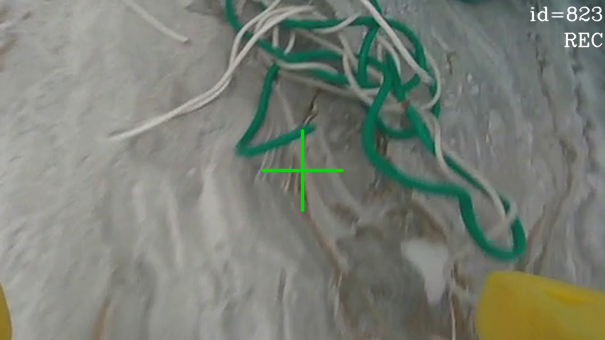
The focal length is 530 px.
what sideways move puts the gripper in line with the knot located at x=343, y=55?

0.045 m right

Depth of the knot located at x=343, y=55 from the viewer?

0.224 m

